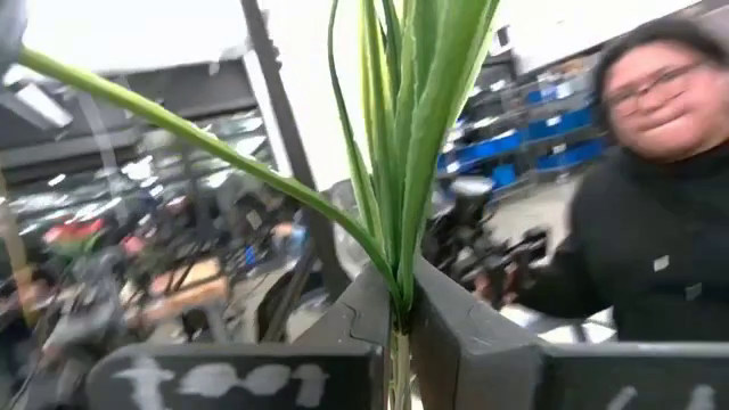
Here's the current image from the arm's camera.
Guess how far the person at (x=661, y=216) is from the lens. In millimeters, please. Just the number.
585
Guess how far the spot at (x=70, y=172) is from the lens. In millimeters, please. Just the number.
3364
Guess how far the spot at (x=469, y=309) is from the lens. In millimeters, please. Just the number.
70
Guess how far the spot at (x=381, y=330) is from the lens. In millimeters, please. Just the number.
63
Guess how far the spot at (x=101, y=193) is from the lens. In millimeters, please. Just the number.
3434
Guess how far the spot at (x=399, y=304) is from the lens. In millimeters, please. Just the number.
90
